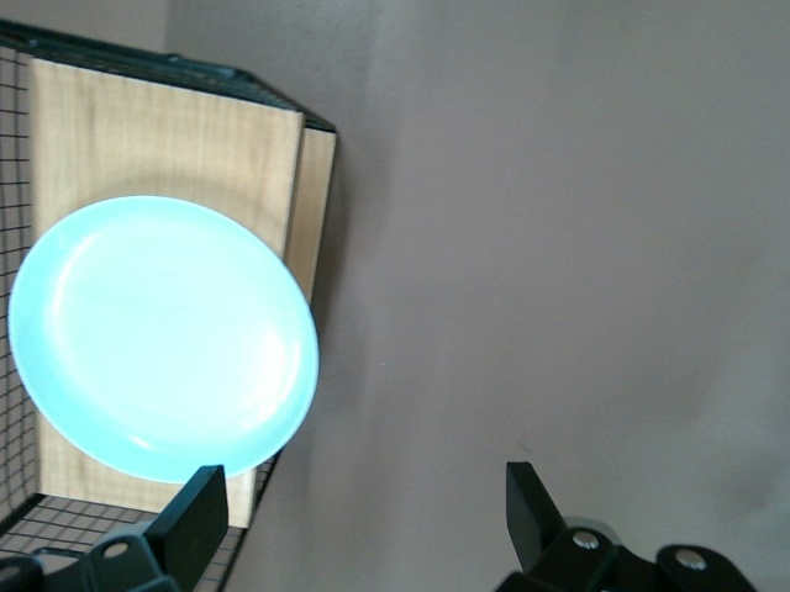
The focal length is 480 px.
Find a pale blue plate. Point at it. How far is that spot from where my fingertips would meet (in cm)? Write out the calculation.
Where the fingertips would meet: pixel (366, 471), depth ≈ 16.4 cm
Pale blue plate: pixel (163, 329), depth ≈ 29.8 cm
Ahead = object depth - fingertip depth = 29.8 - 16.4 = 13.4 cm
Right of the fingertips ≈ -13.6 cm
Down from the fingertips ≈ -4.0 cm
Distance = √(ahead² + right² + down²) = √(13.4² + (-13.6)² + (-4.0)²) = 19.5 cm
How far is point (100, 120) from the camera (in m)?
0.267
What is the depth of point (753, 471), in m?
0.508
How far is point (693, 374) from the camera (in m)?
0.478
